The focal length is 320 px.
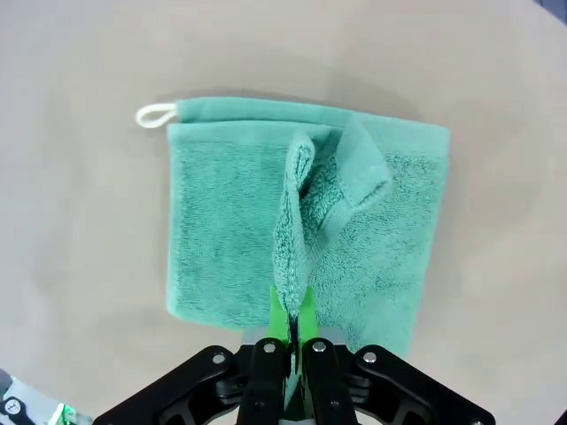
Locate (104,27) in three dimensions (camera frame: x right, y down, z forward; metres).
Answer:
(-0.142, -0.150, 0.193)

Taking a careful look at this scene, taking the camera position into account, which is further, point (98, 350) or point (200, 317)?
point (98, 350)

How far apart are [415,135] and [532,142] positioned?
0.405 ft

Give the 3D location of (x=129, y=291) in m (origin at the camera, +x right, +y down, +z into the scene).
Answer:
(-0.139, 0.065, 0.260)

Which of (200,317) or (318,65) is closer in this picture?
(318,65)

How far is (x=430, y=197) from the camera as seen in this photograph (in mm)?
218

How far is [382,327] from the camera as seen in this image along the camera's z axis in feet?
0.813

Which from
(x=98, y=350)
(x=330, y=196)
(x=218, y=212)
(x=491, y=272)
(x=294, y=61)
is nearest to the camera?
(x=330, y=196)

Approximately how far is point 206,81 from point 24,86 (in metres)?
0.184

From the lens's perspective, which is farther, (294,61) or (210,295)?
(210,295)

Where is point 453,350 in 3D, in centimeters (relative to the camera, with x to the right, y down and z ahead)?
(16.9, 13.2, 27.5)

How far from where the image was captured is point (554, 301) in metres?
0.261

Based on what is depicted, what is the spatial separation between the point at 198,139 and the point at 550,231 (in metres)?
0.324

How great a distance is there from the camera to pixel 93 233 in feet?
0.801

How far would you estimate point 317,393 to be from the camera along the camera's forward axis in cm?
8.6

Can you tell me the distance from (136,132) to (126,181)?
4.0 cm

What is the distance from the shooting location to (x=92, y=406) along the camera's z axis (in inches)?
12.64

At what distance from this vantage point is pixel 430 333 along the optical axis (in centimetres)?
26.7

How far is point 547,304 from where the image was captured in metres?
0.261

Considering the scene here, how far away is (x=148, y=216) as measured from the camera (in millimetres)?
238

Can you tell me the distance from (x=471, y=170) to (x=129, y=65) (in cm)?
27.5

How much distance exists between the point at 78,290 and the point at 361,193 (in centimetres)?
27.2

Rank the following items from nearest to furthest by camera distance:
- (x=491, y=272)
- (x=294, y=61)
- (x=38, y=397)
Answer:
(x=294, y=61) < (x=491, y=272) < (x=38, y=397)
